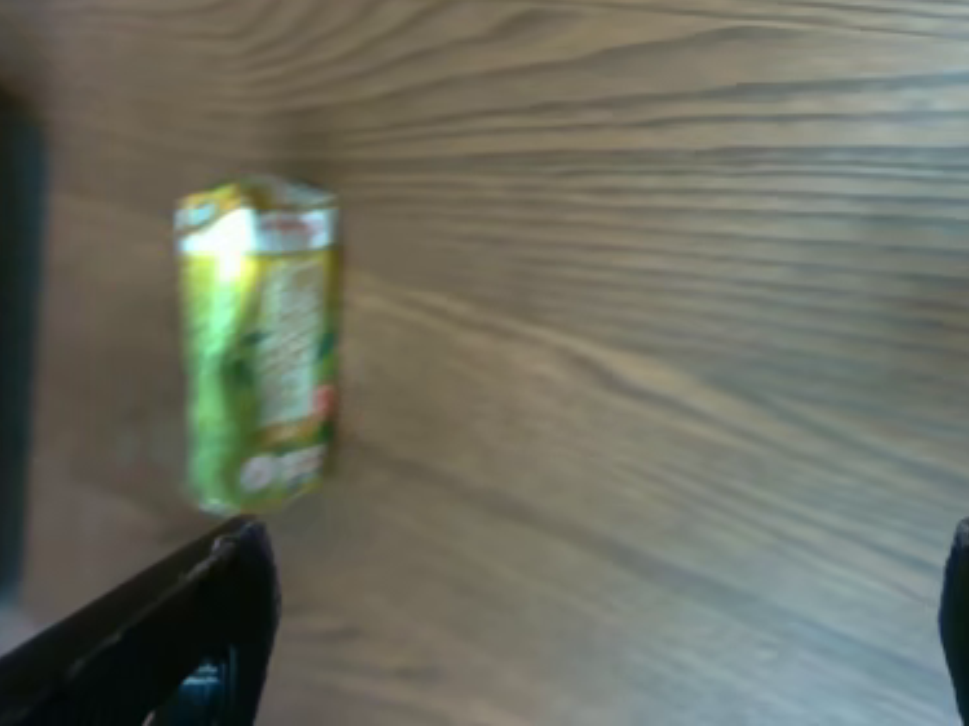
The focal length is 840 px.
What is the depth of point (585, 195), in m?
0.312
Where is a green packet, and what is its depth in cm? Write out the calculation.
Location: (259, 238)
Endpoints: (255, 179), (272, 507)
Apparent size = √((272 − 255)² + (507 − 179)²) = 328 px
Real size ≈ 13.8 cm
Depth = focal length × real size ÷ apparent size = 840 × 13.8 ÷ 328 = 35.3 cm
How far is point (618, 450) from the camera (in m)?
0.313
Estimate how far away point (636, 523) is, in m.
0.312
